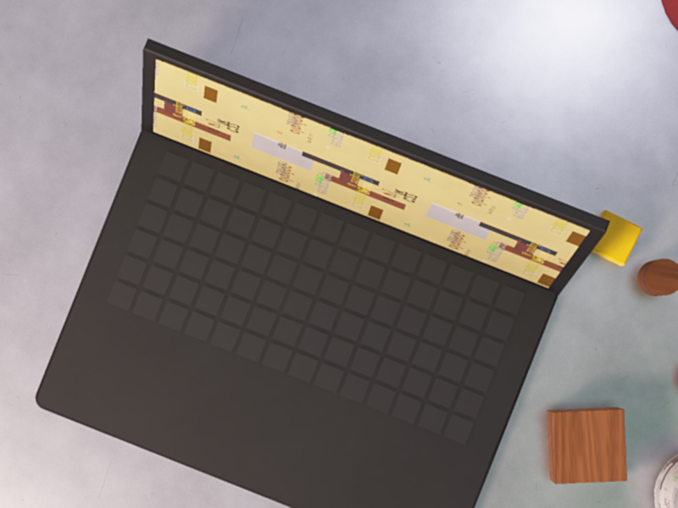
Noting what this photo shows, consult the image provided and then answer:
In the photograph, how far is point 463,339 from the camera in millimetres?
1858

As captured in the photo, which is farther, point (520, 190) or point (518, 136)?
point (518, 136)

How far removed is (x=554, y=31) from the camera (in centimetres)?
187.7

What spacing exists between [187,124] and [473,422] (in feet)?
0.928

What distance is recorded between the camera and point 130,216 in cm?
186.2

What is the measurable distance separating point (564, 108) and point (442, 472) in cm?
26.4

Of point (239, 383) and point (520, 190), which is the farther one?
point (239, 383)

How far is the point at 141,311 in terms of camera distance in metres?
1.859

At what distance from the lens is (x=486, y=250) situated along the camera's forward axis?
181.9cm

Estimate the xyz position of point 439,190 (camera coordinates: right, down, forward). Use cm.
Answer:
(6.4, -4.1, 172.7)

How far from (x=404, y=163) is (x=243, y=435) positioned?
26.2 centimetres

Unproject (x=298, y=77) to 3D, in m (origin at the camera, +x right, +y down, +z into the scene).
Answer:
(-0.028, -0.122, 1.876)

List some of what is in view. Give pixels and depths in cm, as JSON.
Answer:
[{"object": "block", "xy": [617, 239], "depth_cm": 184.5}, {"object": "laptop", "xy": [308, 299], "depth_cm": 185.9}]

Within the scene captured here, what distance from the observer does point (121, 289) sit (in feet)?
6.101

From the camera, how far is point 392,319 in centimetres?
185.9

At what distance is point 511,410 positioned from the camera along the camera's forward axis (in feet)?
6.099

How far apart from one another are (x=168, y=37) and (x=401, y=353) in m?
0.270
